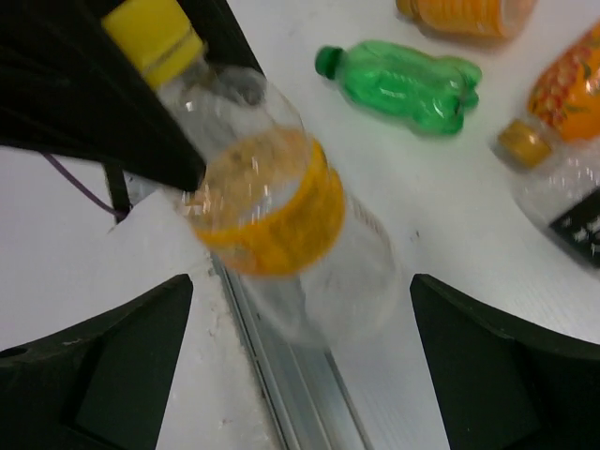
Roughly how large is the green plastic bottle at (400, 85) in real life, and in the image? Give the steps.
Real size ≈ 15.6 cm
Opposite edges: (316, 67), (476, 103)
Apparent size = √((476 - 316)² + (103 - 67)²) = 164 px
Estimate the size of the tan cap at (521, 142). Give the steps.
Real size ≈ 3.5 cm
Opposite edges: (507, 127), (540, 161)
Apparent size = √((540 - 507)² + (161 - 127)²) = 47 px
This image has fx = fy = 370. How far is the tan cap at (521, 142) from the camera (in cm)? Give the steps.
Depth = focal length × real size / apparent size = 370 × 3.5 / 47 = 27.6 cm
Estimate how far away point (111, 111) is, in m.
0.088
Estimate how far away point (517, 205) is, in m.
0.289
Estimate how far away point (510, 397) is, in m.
0.078
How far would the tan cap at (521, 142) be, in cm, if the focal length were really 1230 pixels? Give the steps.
Depth = focal length × real size / apparent size = 1230 × 3.5 / 47 = 91.6 cm
